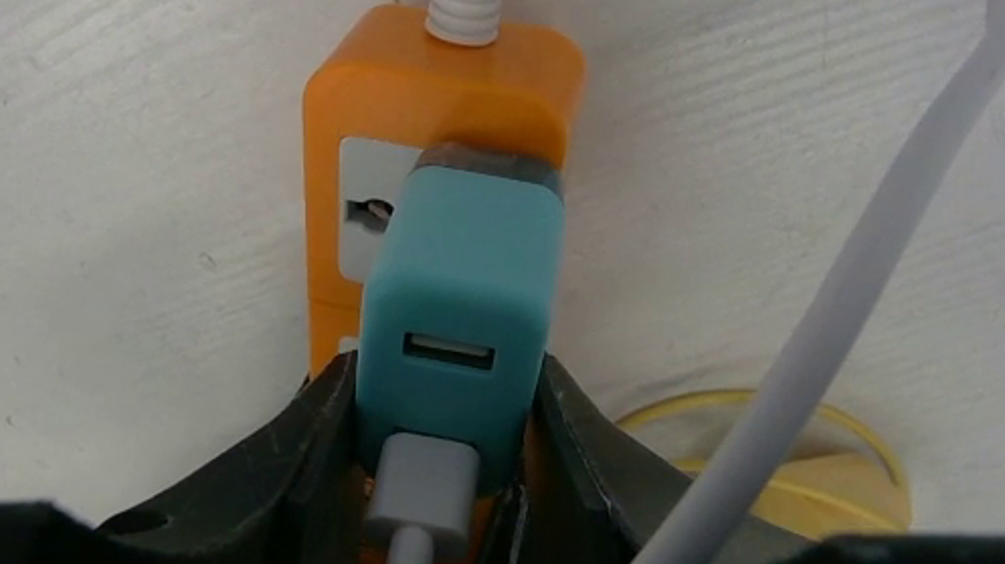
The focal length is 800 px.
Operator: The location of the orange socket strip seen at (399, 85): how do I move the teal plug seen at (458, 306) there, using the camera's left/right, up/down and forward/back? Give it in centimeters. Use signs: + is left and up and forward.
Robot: [1.0, 3.7, 2.3]
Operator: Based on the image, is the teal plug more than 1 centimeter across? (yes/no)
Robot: Yes
